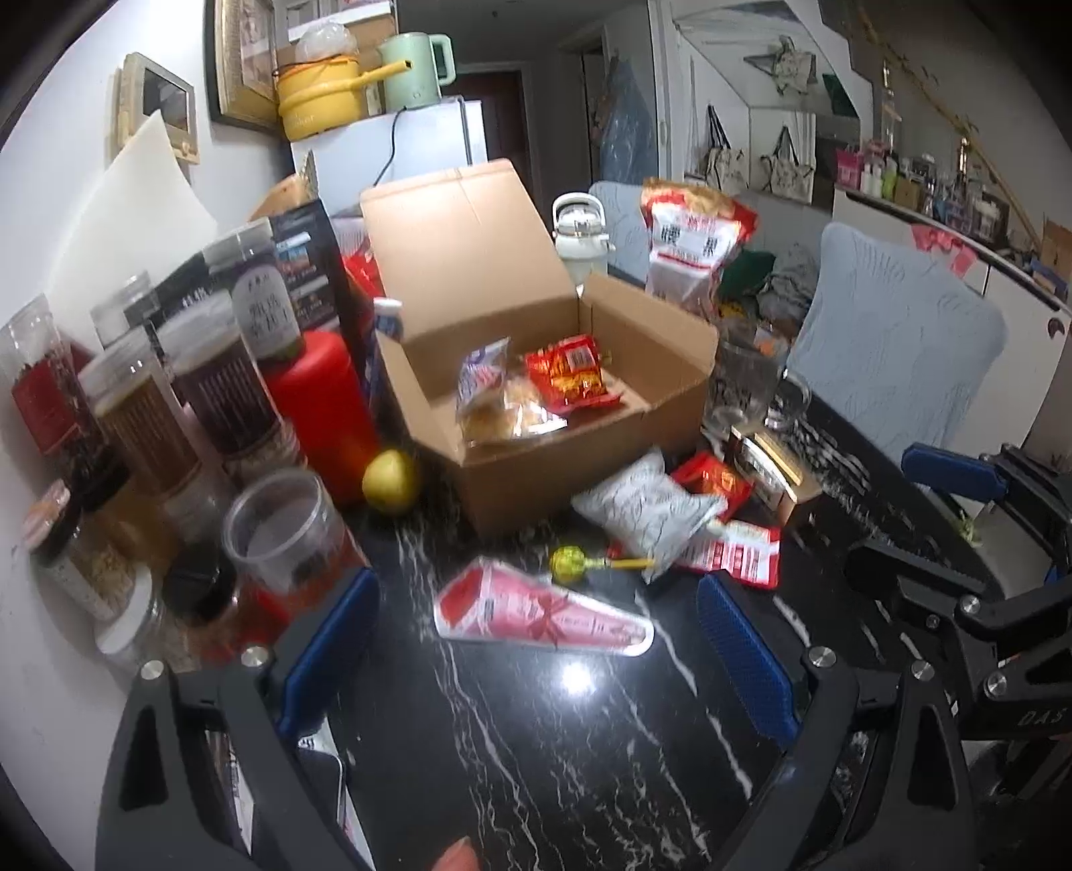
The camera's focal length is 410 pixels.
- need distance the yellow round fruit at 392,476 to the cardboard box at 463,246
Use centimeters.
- approx 31.3 cm
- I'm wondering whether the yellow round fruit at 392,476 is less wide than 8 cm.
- Yes.
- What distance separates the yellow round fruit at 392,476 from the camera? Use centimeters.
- 33.5 cm from the camera.
